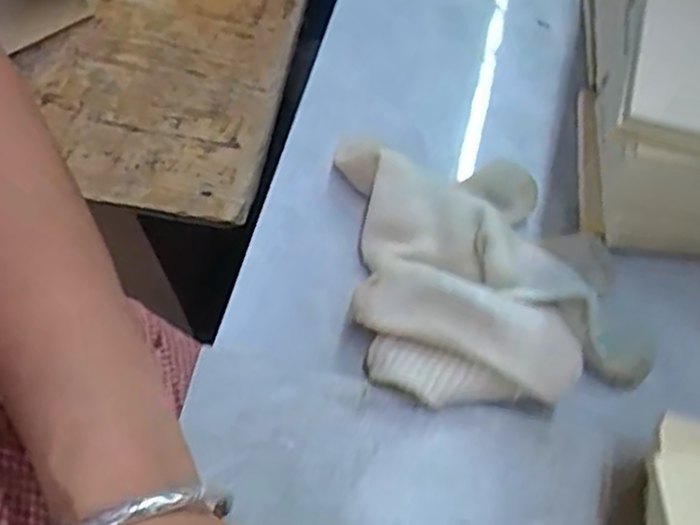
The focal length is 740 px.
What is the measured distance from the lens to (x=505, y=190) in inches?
12.40

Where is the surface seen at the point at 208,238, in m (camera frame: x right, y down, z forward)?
(-0.115, -0.019, 0.607)

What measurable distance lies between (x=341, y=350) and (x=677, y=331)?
0.137m

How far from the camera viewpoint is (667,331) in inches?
11.83

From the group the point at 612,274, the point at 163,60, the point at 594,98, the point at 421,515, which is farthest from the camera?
the point at 163,60

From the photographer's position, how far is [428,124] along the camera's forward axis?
34.6 cm

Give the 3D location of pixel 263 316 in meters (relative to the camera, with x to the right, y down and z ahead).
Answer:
(-0.034, 0.021, 0.297)

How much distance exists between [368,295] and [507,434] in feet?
0.240

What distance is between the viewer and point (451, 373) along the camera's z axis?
0.888 feet

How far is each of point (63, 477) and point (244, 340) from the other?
9.4cm

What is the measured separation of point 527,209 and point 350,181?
0.250 ft

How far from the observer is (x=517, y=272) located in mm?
282

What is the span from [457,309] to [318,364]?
0.189 feet

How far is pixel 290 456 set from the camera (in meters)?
0.269

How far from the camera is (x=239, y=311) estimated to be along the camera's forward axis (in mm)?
299

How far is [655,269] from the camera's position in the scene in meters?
0.316

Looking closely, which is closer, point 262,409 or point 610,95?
point 262,409

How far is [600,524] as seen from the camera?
0.264m

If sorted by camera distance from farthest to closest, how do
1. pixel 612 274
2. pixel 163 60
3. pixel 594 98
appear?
pixel 163 60, pixel 594 98, pixel 612 274

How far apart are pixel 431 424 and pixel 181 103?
17.46 inches

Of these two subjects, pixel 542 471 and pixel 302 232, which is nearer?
pixel 542 471

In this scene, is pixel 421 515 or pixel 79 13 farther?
pixel 79 13

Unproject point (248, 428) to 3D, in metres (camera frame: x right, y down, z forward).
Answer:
(-0.037, 0.061, 0.272)
